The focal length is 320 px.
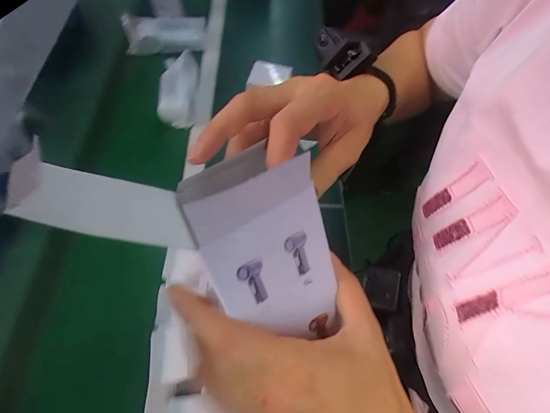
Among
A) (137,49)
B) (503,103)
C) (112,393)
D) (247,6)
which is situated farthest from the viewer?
(247,6)

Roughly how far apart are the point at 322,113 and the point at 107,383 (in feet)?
2.368

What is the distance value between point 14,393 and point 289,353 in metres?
0.632

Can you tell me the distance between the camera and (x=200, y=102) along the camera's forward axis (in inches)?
30.67

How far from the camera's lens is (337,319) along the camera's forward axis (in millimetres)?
220

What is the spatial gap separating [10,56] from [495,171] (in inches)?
40.01

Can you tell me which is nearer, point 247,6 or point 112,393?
point 112,393

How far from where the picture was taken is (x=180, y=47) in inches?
33.69

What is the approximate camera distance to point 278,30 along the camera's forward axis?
1283 millimetres

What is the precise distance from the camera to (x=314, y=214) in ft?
0.558

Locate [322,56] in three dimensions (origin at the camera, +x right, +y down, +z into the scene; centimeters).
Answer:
(4.3, -13.5, 28.6)

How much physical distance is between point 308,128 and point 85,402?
0.705m

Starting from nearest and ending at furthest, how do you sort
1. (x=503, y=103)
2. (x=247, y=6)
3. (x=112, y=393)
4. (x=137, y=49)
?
(x=503, y=103) < (x=112, y=393) < (x=137, y=49) < (x=247, y=6)

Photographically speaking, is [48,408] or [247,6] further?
[247,6]

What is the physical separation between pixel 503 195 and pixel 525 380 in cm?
9.7

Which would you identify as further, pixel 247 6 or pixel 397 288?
pixel 247 6

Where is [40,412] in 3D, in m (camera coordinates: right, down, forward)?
(-0.411, 0.361, 0.557)

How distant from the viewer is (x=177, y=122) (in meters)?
0.725

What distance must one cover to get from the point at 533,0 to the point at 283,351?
0.850 ft

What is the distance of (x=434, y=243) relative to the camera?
22.0 centimetres

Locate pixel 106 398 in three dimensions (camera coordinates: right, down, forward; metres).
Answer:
(-0.340, 0.387, 0.640)

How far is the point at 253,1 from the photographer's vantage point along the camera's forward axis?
1.001 m

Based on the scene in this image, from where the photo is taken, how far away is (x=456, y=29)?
30.3 cm
